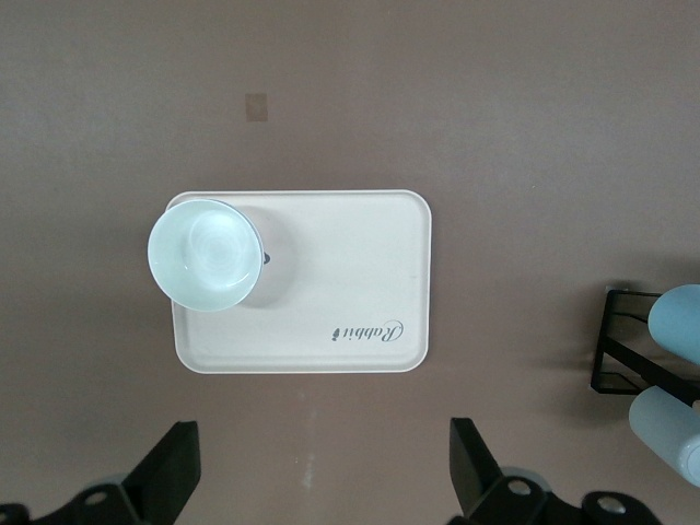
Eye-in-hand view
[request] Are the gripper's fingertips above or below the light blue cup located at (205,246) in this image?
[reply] Below.
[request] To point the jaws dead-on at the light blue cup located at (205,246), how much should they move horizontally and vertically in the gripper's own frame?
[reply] Left 15.7 cm; up 5.8 cm.
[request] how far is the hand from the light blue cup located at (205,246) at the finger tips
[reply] Roughly 36.0 cm.
